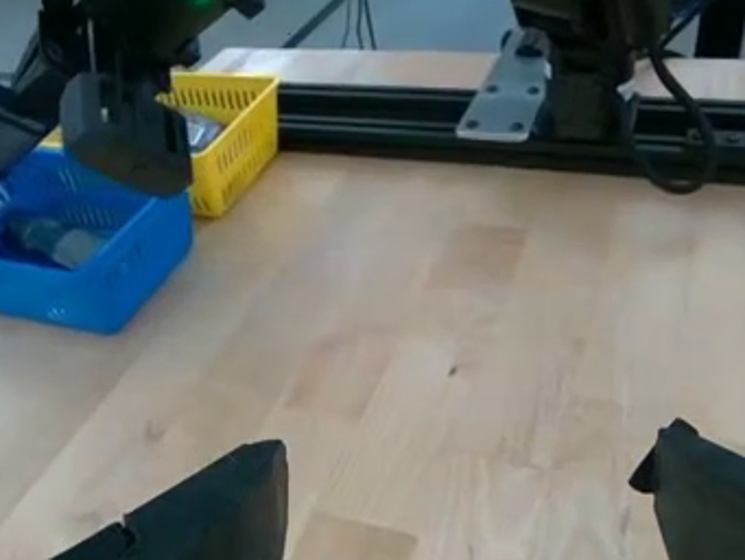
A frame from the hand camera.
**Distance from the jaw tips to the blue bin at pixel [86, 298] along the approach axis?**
That'd be 10.6in.

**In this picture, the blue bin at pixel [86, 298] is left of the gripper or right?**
Confirmed: left.

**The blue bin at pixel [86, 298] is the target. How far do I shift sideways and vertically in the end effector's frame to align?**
You'd move 7.2in left and 2.3in down.

